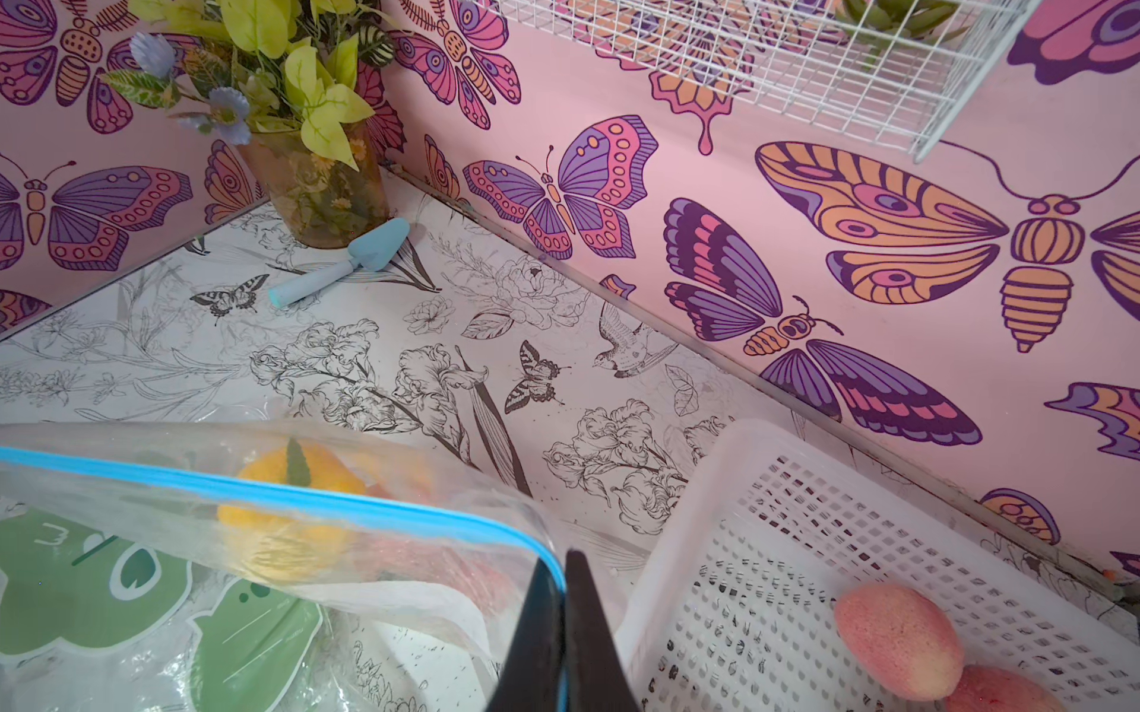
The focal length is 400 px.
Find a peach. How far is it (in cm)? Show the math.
Position in the image: (896, 631)
Edge pixels: (866, 669), (939, 609)
Size in the image = sqrt((939 - 866)^2 + (669 - 609)^2) = 94 px
Physical size: about 6.7 cm
Depth = focal length * physical size / size in the image = 400 * 6.7 / 94 = 28.5 cm
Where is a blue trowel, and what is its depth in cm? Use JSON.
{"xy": [374, 248], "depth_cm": 55.9}
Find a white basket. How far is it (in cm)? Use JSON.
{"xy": [785, 530], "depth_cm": 37.7}
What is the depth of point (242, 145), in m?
0.42
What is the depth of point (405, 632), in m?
0.33
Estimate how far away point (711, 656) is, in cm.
33.1
